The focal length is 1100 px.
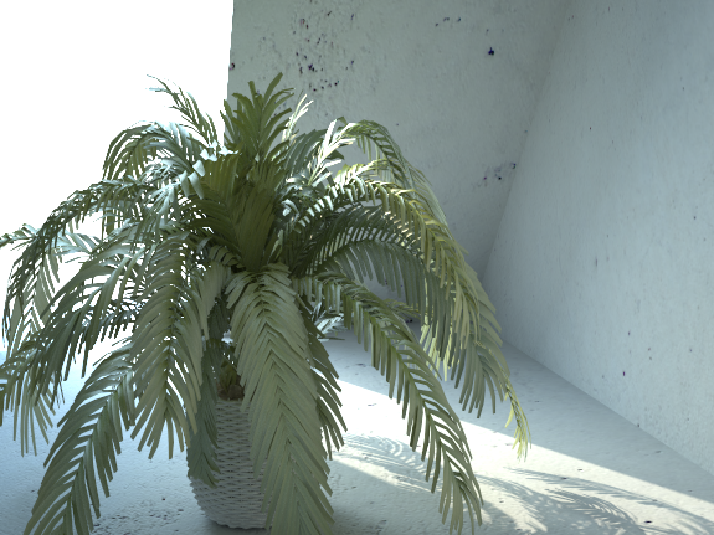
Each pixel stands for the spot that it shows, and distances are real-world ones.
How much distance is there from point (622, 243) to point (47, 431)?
1.53 metres

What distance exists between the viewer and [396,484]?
95.8 inches

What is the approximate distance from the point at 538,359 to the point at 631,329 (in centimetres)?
64

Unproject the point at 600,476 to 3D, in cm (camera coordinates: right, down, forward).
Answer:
(54, 46, 246)

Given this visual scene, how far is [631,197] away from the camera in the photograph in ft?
8.97

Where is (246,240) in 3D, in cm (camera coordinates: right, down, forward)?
(-21, -5, 212)

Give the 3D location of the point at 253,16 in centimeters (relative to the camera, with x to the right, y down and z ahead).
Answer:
(-27, -65, 285)

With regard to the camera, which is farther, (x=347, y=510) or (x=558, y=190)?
(x=558, y=190)

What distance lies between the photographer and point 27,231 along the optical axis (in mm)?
2248

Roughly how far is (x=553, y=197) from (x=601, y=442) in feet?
2.70

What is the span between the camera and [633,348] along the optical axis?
2775 mm

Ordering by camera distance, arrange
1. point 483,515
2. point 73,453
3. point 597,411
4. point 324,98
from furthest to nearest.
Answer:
point 324,98 → point 597,411 → point 483,515 → point 73,453

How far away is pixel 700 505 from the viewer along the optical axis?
2286mm

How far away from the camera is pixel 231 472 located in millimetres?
2155

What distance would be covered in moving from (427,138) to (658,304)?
3.14 feet

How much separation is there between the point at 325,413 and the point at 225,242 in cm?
38

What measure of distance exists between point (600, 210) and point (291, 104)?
2.98 feet

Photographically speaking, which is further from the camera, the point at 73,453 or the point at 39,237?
the point at 39,237

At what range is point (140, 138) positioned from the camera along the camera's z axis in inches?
91.0

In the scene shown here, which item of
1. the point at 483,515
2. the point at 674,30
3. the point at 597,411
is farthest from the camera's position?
the point at 597,411

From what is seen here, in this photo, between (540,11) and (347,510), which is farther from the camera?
(540,11)

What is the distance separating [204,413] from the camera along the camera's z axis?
6.55 feet

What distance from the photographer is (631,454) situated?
8.48ft
